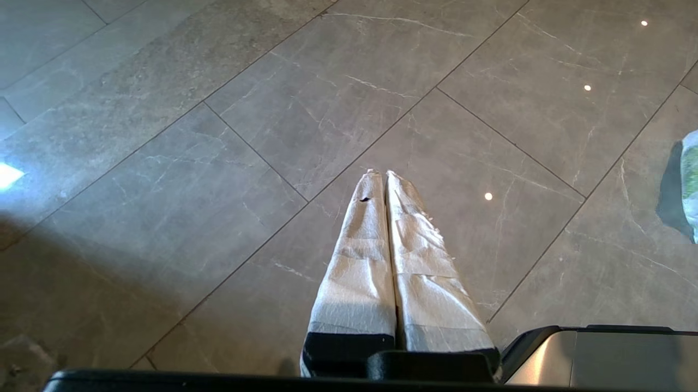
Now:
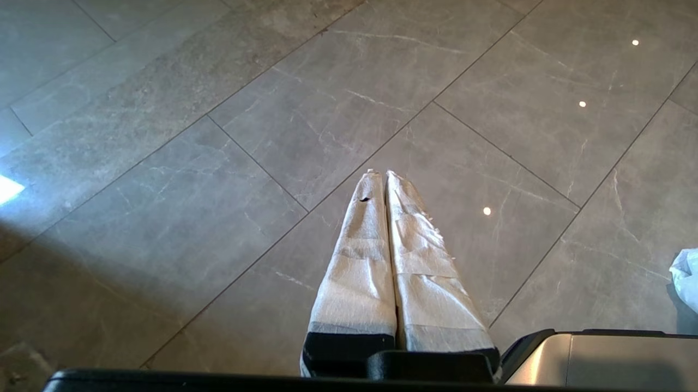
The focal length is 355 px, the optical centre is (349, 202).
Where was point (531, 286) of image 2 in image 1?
[534, 277]
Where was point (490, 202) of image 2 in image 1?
[493, 192]
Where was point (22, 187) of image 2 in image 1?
[16, 177]
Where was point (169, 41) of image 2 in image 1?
[163, 24]
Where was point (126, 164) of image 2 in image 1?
[122, 152]
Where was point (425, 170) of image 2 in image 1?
[427, 158]
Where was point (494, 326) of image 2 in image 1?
[496, 319]
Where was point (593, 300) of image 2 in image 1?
[596, 292]
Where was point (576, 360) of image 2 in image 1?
[581, 358]
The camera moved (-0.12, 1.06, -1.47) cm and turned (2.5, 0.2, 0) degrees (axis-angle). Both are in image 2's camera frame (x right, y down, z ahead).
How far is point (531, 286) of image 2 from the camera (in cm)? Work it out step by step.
In image 1: (534, 277)
Lens distortion: small
With the camera's turn undone = (534, 277) rotated by (-2.5, -0.2, 0) degrees = (534, 293)
Parallax in y = 293 - 286 = 7 px, too small to triangulate
Depth ≈ 68.1 cm
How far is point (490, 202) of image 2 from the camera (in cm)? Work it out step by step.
In image 1: (493, 192)
Lens distortion: small
With the camera's turn undone = (493, 192) rotated by (-2.5, -0.2, 0) degrees = (492, 207)
Parallax in y = 207 - 202 = 5 px, too small to triangulate
Depth ≈ 75.2 cm
